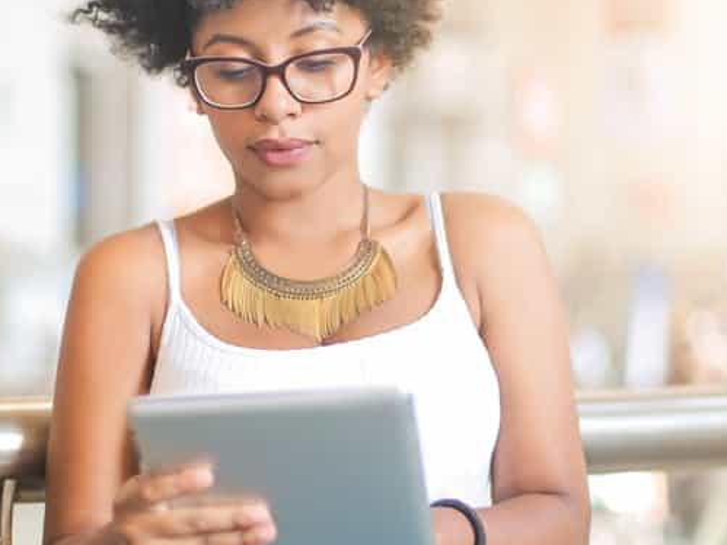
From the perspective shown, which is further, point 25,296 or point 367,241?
point 25,296

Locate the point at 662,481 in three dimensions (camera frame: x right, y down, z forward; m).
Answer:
(0.53, 0.37, 2.94)

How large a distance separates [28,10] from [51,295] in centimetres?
193

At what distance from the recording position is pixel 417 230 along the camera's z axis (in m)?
1.67

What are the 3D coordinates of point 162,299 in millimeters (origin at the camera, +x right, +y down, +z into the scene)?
(-194, 26, 1595)

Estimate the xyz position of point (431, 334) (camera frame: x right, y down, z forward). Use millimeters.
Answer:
(64, 58, 1559)

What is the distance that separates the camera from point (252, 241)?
5.47 ft

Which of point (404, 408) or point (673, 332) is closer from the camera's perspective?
point (404, 408)

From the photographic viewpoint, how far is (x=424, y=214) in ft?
5.51

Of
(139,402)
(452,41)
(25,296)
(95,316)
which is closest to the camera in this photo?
(139,402)

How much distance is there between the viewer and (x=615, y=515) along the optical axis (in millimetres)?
2657

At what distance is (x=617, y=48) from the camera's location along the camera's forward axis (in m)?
18.0

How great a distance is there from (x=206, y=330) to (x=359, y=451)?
0.38m

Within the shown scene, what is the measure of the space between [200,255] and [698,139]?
17.0 m

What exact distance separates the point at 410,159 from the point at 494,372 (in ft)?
42.7

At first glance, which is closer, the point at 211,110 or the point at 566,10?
the point at 211,110

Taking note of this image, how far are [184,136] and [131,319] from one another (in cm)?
960

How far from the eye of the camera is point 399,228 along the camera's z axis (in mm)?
1676

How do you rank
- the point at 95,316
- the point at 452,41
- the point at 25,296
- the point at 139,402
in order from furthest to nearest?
the point at 452,41
the point at 25,296
the point at 95,316
the point at 139,402

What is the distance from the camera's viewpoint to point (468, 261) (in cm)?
162

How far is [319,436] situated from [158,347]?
0.42 metres

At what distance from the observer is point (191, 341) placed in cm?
155

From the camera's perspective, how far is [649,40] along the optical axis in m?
18.2
